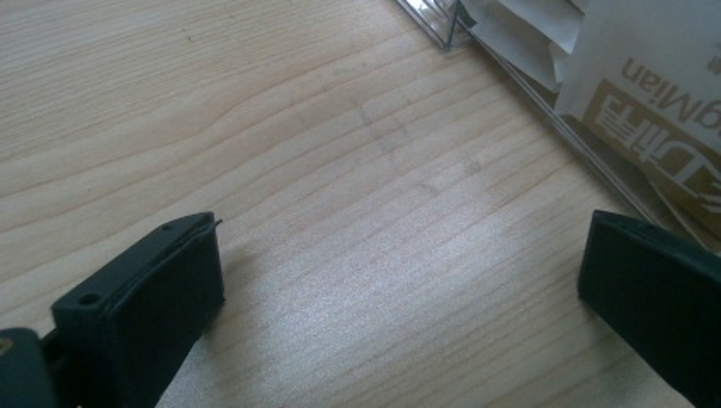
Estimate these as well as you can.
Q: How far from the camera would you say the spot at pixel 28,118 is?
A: About 13.8 centimetres.
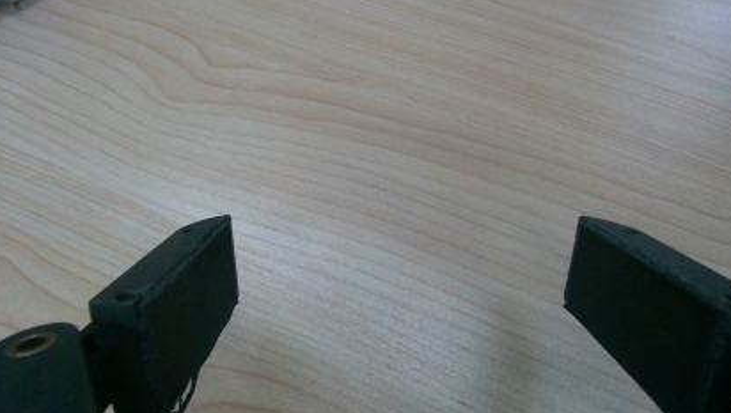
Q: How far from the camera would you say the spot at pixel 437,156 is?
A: About 15.6 centimetres.
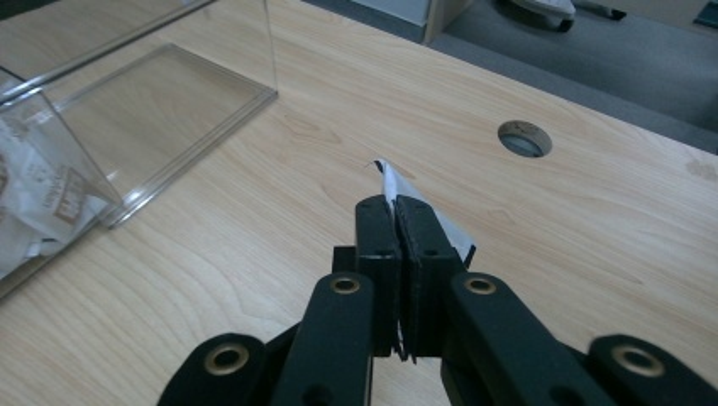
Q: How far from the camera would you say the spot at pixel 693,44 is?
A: About 168.3 centimetres.
